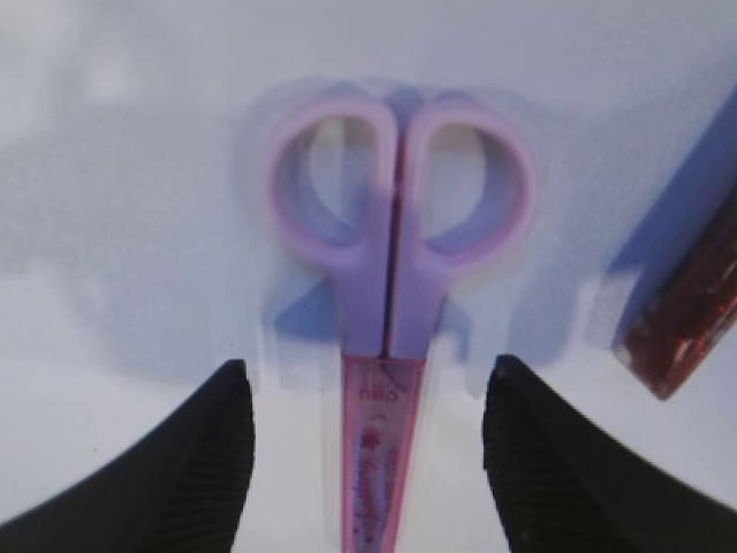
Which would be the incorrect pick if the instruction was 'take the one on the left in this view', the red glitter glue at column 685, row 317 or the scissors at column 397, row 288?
the red glitter glue
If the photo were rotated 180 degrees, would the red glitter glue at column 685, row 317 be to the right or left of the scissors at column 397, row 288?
left
